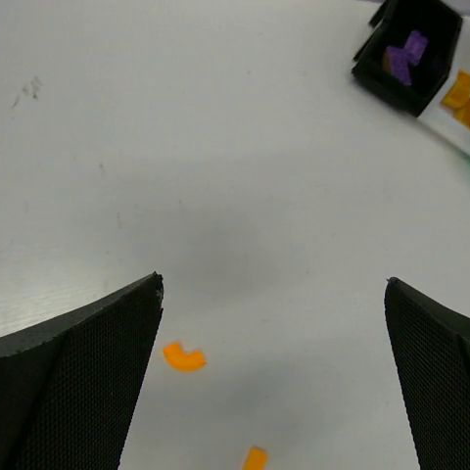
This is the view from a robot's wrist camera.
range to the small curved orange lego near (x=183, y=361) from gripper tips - 261 mm.
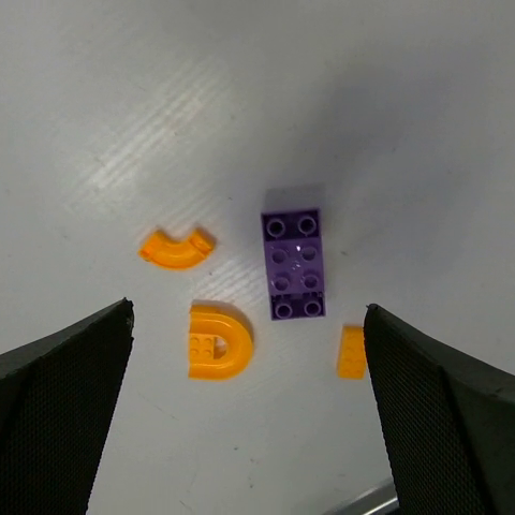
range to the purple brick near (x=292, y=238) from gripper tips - 85 mm.
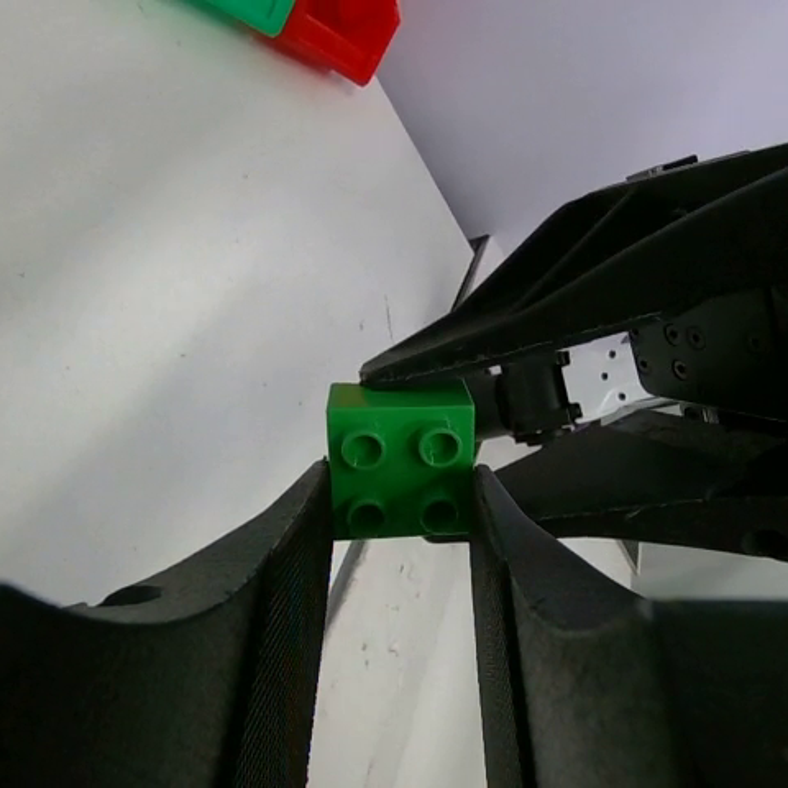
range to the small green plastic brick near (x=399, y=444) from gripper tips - 14 mm.
